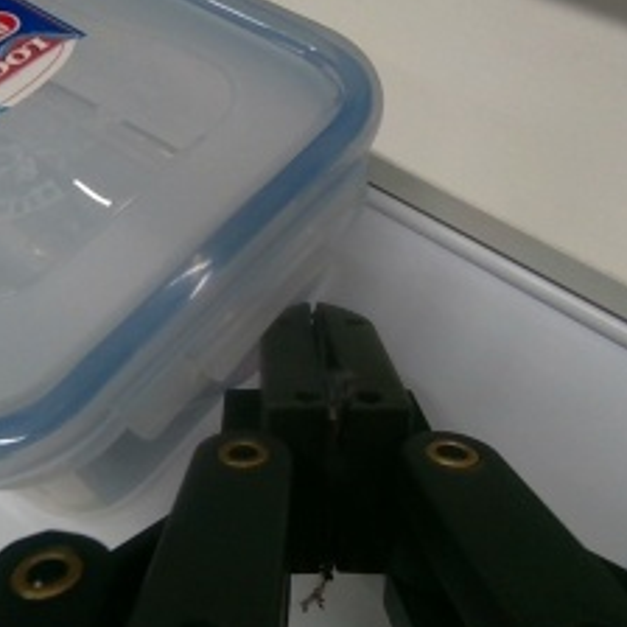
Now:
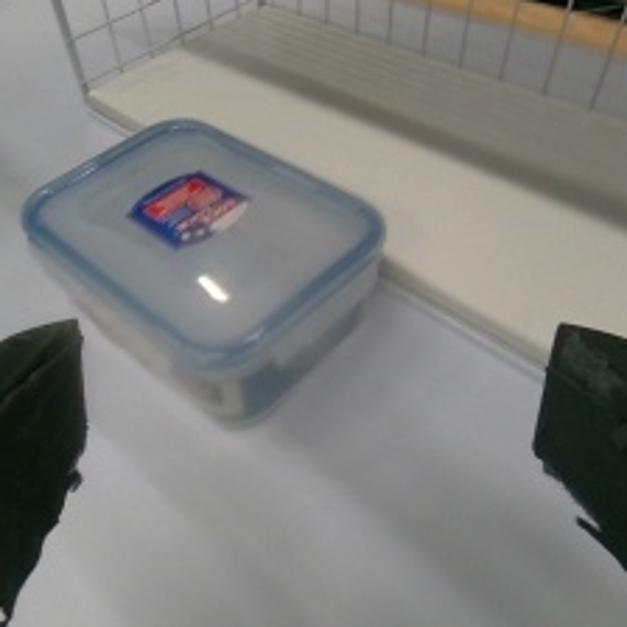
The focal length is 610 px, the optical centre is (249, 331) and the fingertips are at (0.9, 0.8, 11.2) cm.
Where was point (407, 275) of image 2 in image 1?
[405, 179]
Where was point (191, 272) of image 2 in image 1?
out of view
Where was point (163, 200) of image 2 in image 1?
out of view
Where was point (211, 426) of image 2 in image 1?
[42, 514]
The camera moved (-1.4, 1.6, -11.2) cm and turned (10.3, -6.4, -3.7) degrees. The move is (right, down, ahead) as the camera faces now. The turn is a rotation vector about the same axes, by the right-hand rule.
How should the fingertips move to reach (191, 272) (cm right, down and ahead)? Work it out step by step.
Match in image 1: out of view, so can't triangulate
Depth by eye ≈ 20.1 cm
Right of the camera = (x - centre x) * depth / focal length = (191 - 249) * 20.1 / 610 = -1.9 cm
Down from the camera = (y - centre y) * depth / focal length = (272 - 331) * 20.1 / 610 = -1.9 cm
Offset = (right, down, depth) - fingertips = (-1.9, -1.9, 20.1) - (0.9, 0.8, 11.2) = (-2.8, -2.7, 8.9) cm
Between the fingers? no
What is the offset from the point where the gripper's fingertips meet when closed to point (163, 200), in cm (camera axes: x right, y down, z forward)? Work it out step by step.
Match in image 1: out of view, so can't triangulate
Depth by eye ≈ 22.6 cm
Right of the camera = (x - centre x) * depth / focal length = (163 - 249) * 22.6 / 610 = -3.2 cm
Down from the camera = (y - centre y) * depth / focal length = (200 - 331) * 22.6 / 610 = -4.9 cm
Offset = (right, down, depth) - fingertips = (-3.2, -4.9, 22.6) - (0.9, 0.8, 11.2) = (-4.1, -5.7, 11.4) cm
Between the fingers? no
